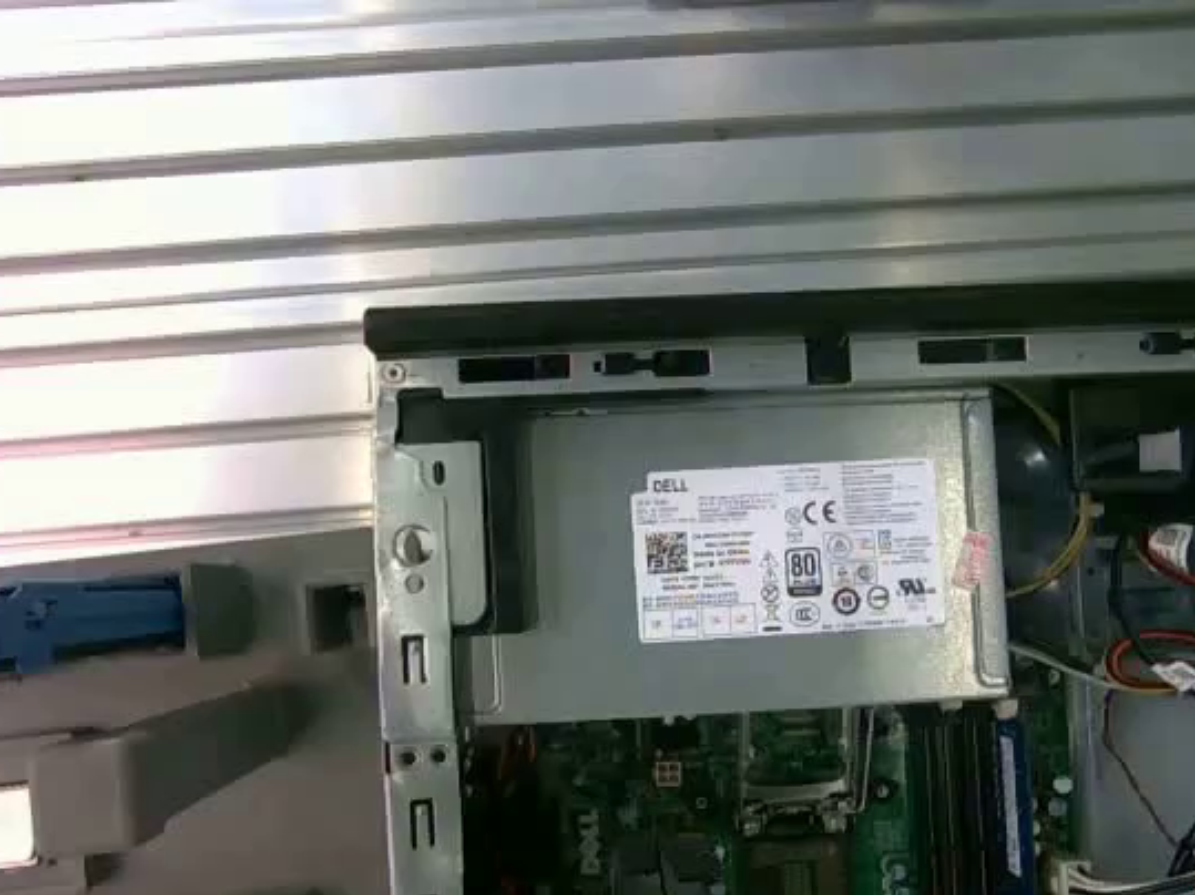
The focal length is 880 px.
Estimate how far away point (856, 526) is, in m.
0.221
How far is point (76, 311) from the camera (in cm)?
38.0
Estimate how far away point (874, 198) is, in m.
0.389
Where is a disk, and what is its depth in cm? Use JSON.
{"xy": [43, 623], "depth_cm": 24.8}
